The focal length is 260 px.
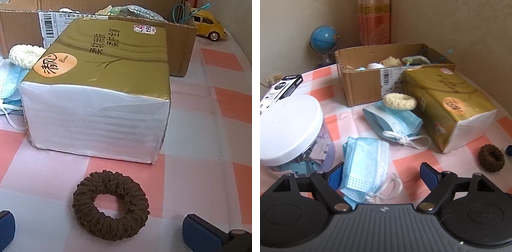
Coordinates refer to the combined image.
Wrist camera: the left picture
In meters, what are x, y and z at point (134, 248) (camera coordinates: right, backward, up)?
(0.006, -0.136, -0.069)

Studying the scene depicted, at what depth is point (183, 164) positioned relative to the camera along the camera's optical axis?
189mm

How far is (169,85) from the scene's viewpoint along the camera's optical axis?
16.2 cm

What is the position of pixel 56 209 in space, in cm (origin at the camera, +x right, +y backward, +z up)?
(-4.3, -15.1, -5.1)

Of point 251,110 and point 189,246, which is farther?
point 251,110

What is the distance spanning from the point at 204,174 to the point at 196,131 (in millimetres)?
47

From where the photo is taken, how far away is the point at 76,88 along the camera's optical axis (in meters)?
0.151

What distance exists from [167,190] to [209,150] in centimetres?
5.7

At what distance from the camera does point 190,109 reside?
9.56 inches

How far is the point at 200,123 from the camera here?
22.8 centimetres

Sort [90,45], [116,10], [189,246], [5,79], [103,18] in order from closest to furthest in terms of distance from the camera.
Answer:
[189,246], [90,45], [5,79], [103,18], [116,10]

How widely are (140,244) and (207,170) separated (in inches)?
3.12

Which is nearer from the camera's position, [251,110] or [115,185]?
[115,185]

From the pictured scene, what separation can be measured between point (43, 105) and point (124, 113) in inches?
2.04

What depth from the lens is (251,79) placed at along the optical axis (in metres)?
0.310

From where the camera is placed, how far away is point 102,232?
13.5cm

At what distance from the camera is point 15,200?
15.2 centimetres
